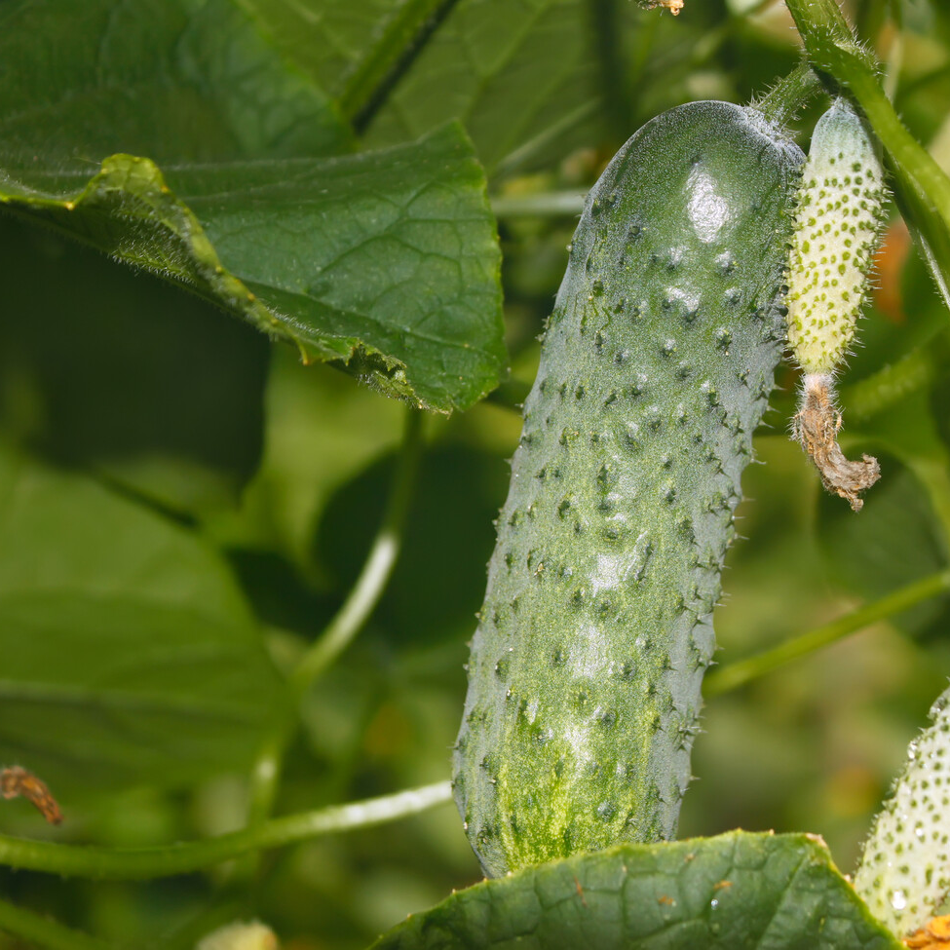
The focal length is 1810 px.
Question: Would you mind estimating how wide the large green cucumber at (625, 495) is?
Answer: 3.2 cm.

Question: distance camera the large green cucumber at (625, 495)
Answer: 26.0 cm.

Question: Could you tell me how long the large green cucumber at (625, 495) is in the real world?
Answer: 11.3 cm.

